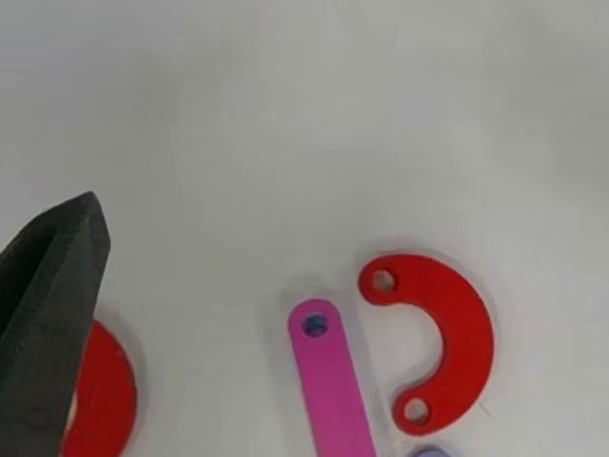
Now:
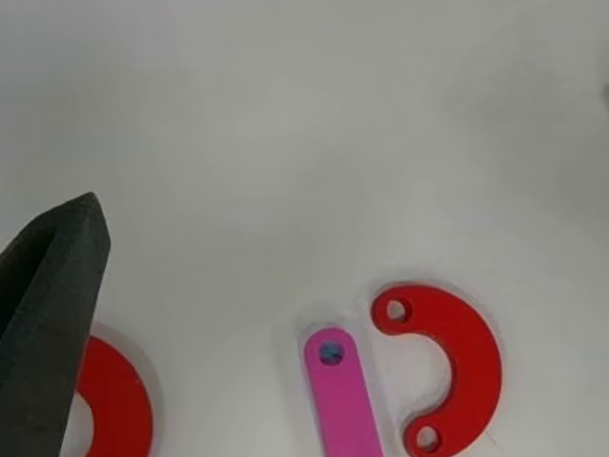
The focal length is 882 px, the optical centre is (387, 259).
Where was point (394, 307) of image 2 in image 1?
[381, 277]
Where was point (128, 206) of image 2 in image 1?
[111, 179]
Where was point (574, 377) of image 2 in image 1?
[571, 347]
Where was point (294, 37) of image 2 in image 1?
[278, 3]
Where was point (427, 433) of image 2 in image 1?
[416, 405]
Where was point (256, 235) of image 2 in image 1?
[241, 205]
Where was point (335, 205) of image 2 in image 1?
[321, 173]
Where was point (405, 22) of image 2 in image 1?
out of view
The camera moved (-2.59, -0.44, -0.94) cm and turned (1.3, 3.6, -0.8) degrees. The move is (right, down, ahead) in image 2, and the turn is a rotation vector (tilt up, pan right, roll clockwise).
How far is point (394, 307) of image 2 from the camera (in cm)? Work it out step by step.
Same point in image 1: (381, 277)
Lens distortion: small
Corrected for the turn = (381, 277) rotated by (-1.3, -3.6, 0.8) degrees = (325, 297)
Parallax in x = 325 - 394 = -69 px
Pixels from centre = 325 - 387 = -62 px
Depth = (focal length * move right - pixels from centre * move ahead) / parallax = (882 * (-2.59) - (-62) * (-0.94)) / (-69) = (-2284.38 - 58.28) / (-69) = -2342.66 / (-69) = 34.0 cm
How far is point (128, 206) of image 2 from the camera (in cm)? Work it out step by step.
Same point in image 1: (111, 179)
Lens distortion: small
Corrected for the turn = (111, 179) rotated by (-1.3, -3.6, 0.8) degrees = (50, 193)
Parallax in x = 50 - 128 = -78 px
Pixels from centre = 50 - 387 = -337 px
Depth = (focal length * move right - pixels from centre * move ahead) / parallax = (882 * (-2.59) - (-337) * (-0.94)) / (-78) = (-2284.38 - 316.78) / (-78) = -2601.16 / (-78) = 33.3 cm
